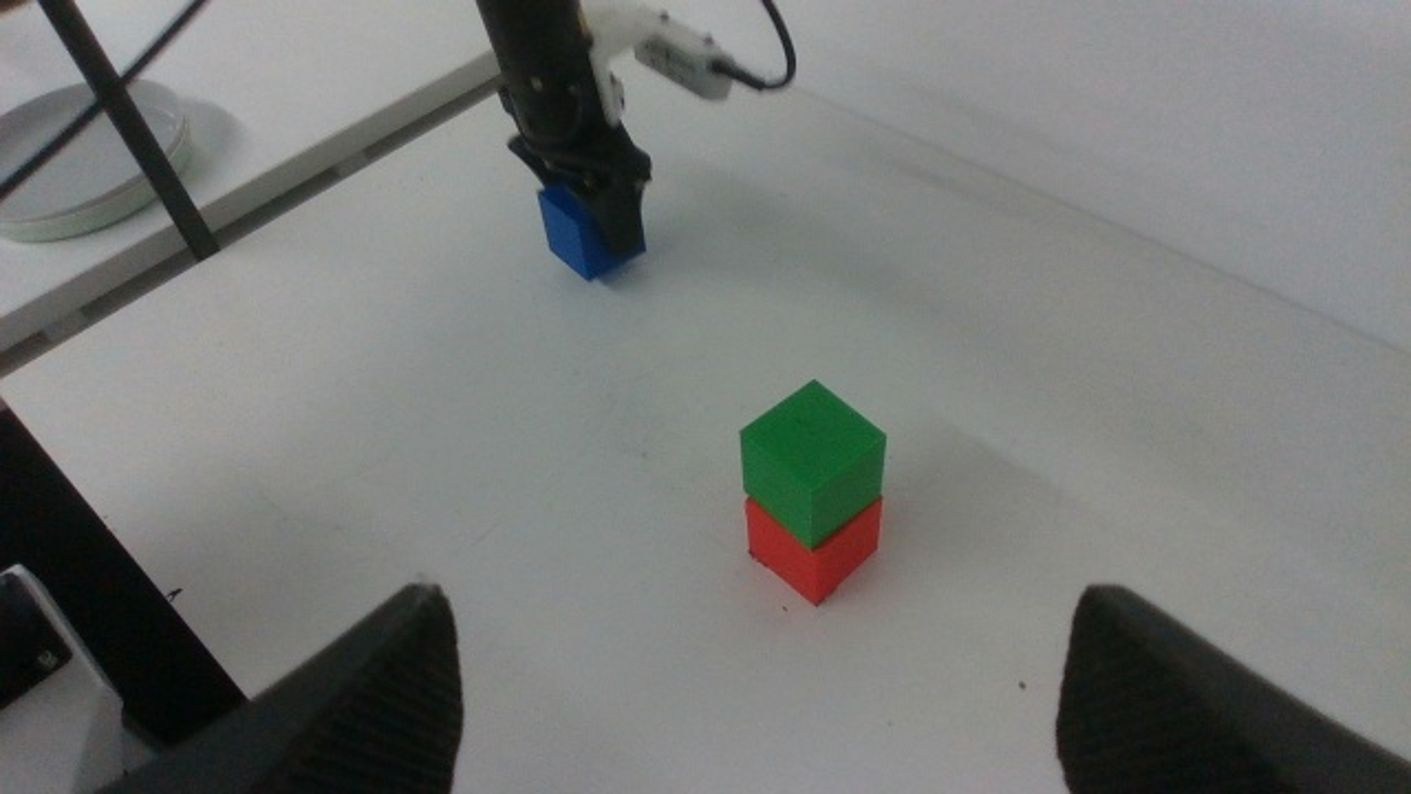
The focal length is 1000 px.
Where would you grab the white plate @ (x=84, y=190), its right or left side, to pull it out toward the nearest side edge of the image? left
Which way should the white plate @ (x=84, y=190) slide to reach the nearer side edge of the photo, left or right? left
